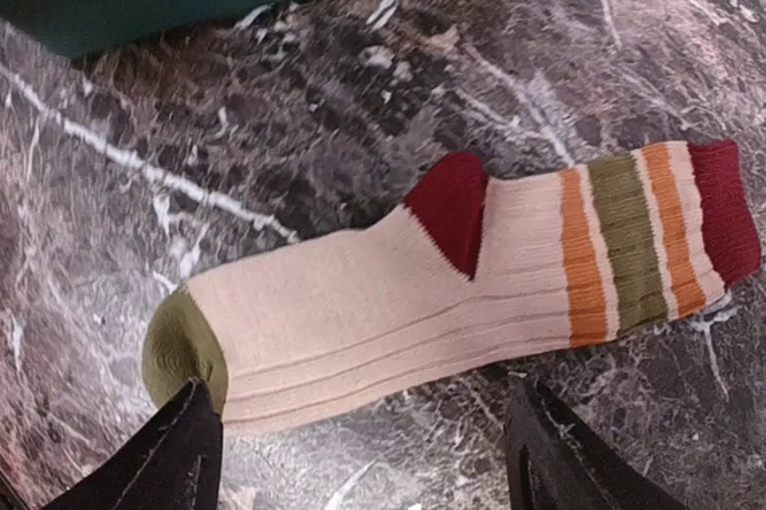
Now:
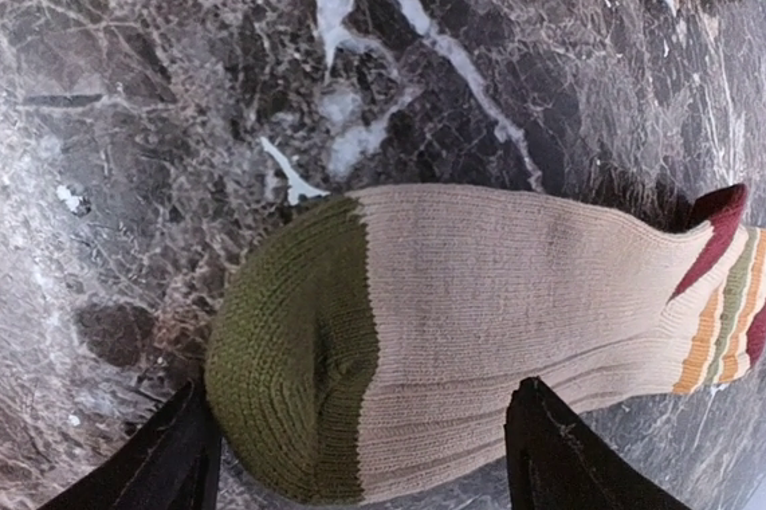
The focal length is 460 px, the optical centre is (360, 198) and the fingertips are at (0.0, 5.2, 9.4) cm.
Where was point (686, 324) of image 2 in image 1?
[539, 278]
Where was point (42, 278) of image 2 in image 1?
[95, 354]
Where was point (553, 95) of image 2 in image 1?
[287, 187]
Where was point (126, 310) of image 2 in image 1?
[126, 359]
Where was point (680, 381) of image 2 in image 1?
[577, 332]
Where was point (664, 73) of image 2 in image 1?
[391, 112]
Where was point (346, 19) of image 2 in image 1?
[168, 210]
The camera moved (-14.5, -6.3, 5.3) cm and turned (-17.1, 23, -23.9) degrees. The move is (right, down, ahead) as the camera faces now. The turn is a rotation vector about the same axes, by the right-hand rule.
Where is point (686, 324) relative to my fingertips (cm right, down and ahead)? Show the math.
Match in image 1: (539, 278)
Lens distortion: too large to triangulate
Depth by eye ≈ 15.3 cm
Right of the camera ≈ 13.5 cm
Down from the camera ≈ 5.2 cm
Offset = (right, down, depth) − fingertips = (13.5, 5.2, 15.3) − (0.0, 5.2, 9.4) = (13.5, 0.0, 5.9) cm
Is that point where the fingertips would close? no
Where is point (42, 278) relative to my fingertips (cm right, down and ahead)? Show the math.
Match in image 1: (95, 354)
Lens distortion: too large to triangulate
Depth by eye ≈ 7.8 cm
Right of the camera ≈ -6.6 cm
Down from the camera ≈ 1.7 cm
Offset = (right, down, depth) − fingertips = (-6.6, 1.7, 7.8) − (0.0, 5.2, 9.4) = (-6.6, -3.5, -1.6) cm
Is that point where the fingertips would close? no
